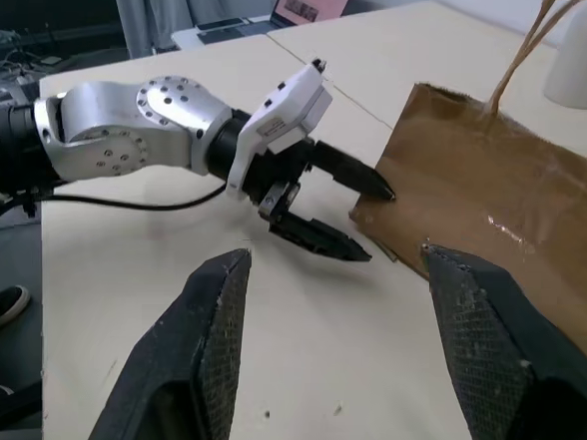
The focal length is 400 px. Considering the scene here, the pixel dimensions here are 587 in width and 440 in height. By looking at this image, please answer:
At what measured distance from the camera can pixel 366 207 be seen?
33.1 centimetres

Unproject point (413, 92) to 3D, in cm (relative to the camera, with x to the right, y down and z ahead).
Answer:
(9.0, -9.6, 29.5)

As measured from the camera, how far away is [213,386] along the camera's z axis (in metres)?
0.066

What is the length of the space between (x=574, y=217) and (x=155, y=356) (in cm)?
25.6

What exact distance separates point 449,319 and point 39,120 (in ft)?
0.948

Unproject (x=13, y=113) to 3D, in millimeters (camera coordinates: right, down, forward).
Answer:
(-193, -74, 270)

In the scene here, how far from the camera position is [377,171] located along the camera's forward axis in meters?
0.323

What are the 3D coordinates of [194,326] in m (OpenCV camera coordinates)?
(-0.017, 0.018, 0.066)

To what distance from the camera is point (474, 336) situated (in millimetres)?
73

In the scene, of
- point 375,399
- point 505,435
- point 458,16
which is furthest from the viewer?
point 458,16

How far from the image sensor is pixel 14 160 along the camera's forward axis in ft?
0.886

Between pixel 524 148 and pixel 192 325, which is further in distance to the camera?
pixel 524 148

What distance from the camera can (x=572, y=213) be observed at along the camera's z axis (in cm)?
23.3

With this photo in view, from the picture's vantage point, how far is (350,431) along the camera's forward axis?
23.1cm

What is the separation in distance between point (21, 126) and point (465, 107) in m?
0.307

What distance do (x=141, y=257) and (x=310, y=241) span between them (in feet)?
0.496

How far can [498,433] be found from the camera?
0.215ft

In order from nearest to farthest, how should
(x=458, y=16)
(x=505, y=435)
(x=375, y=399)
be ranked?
1. (x=505, y=435)
2. (x=375, y=399)
3. (x=458, y=16)

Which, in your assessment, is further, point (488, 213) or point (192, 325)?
point (488, 213)

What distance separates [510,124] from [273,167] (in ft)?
0.530

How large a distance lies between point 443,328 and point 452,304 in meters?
0.010

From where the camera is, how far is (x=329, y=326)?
284 millimetres

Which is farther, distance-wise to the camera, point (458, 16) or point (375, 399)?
point (458, 16)
